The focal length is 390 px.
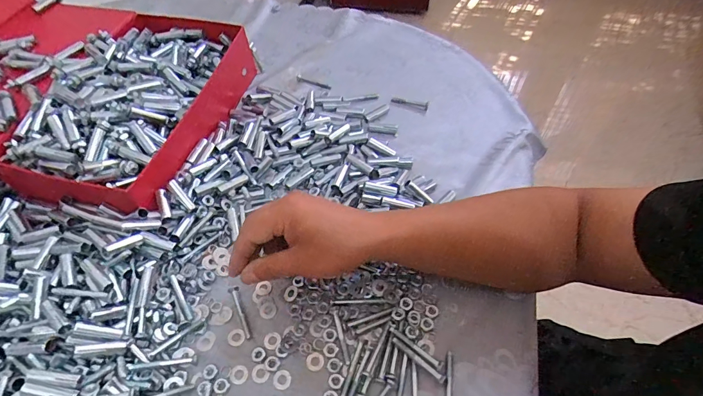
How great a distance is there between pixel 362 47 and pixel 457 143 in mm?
259

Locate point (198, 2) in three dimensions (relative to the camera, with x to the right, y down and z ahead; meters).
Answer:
(-0.290, -0.371, 0.742)

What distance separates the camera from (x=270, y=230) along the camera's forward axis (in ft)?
1.087

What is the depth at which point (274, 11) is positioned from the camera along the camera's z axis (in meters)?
0.713

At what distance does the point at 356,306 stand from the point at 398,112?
0.946ft

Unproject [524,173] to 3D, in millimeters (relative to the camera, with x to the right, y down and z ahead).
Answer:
(223, -31, 505)

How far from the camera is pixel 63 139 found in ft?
1.374

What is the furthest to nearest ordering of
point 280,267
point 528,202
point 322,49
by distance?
point 322,49
point 528,202
point 280,267

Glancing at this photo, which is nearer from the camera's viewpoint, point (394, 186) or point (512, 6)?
point (394, 186)

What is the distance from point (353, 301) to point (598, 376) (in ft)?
1.101

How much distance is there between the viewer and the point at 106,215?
41.6 centimetres

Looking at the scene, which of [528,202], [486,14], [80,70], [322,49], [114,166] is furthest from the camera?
[486,14]

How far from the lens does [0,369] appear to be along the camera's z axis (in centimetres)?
33.5

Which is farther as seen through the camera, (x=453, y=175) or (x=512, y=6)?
(x=512, y=6)

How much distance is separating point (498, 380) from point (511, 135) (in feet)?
1.017

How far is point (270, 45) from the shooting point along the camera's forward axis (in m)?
0.650

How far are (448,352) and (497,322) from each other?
61 mm

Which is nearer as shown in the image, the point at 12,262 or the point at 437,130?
the point at 12,262

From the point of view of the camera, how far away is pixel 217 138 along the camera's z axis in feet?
1.655

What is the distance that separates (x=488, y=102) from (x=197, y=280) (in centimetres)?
45.3

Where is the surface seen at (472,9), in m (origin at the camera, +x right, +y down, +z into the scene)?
(0.653, -1.016, 2.101)

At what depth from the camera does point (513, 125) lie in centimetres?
53.0

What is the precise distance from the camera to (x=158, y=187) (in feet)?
1.405
